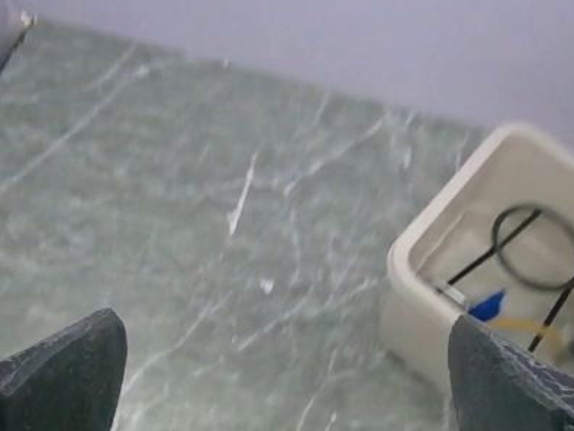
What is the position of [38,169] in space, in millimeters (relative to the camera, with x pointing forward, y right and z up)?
(623, -242, 45)

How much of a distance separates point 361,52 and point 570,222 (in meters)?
0.287

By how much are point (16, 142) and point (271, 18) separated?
293 millimetres

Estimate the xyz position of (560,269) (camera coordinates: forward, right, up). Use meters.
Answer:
(0.602, 0.269, -0.053)

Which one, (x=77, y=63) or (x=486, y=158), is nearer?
(x=486, y=158)

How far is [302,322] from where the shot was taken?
57.2 cm

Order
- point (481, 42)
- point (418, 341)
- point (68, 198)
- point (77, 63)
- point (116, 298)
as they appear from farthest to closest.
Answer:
point (77, 63) → point (481, 42) → point (68, 198) → point (116, 298) → point (418, 341)

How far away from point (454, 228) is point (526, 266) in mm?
82

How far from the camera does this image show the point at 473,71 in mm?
688

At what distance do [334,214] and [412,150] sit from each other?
135mm

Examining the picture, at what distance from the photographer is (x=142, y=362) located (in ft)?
1.747

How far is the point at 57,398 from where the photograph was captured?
10.8 cm

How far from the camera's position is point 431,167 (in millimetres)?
699

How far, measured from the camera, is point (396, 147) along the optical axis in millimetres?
708

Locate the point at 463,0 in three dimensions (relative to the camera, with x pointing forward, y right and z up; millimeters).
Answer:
(621, 174, 211)

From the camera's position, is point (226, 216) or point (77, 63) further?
point (77, 63)

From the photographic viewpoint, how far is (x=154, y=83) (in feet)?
2.316

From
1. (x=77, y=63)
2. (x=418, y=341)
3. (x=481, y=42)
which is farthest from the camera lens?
(x=77, y=63)

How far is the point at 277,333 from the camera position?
564mm

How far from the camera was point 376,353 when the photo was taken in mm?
567

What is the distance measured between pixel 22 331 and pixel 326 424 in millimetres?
270

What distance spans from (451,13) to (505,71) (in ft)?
0.316

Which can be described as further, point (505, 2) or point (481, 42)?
point (481, 42)
